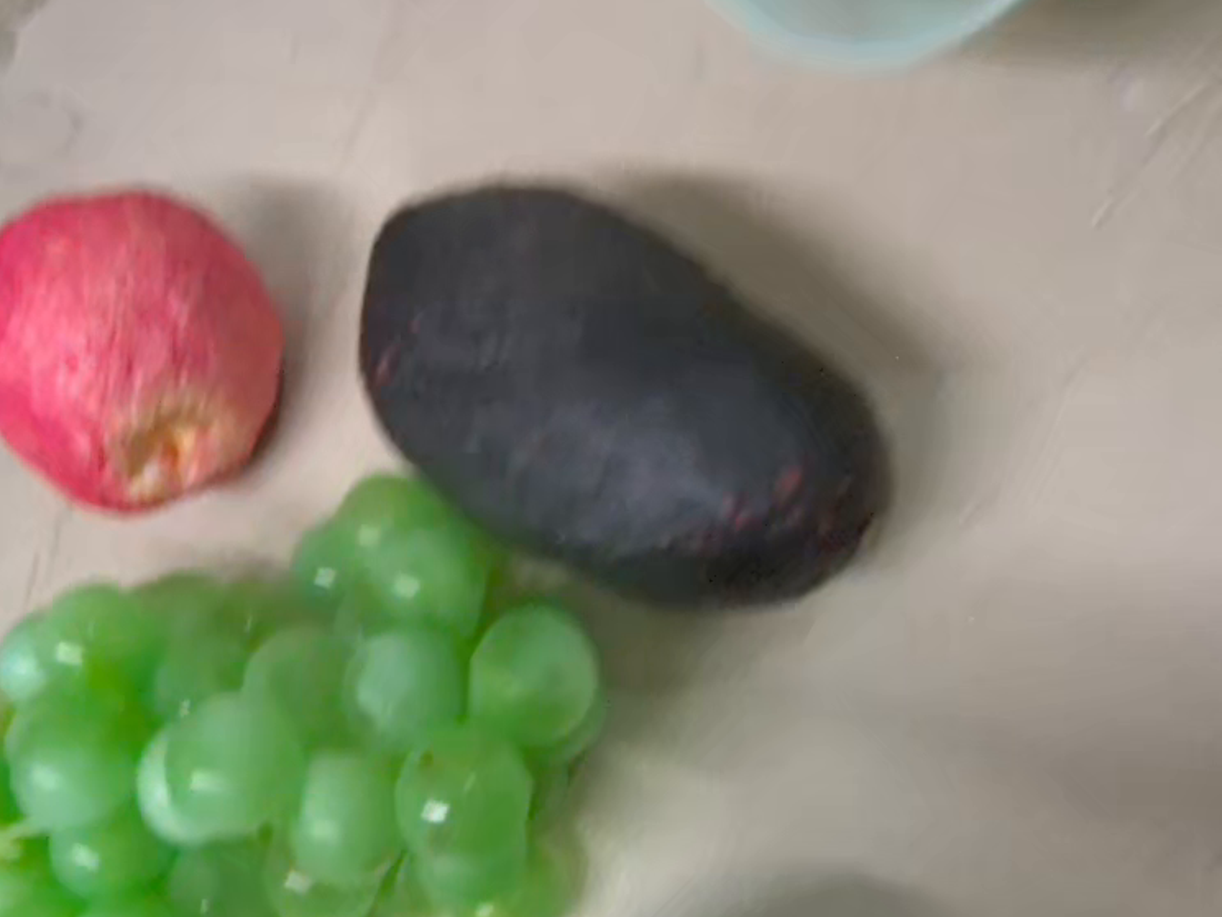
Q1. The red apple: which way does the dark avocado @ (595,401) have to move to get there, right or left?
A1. left

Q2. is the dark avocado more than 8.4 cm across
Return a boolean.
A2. false

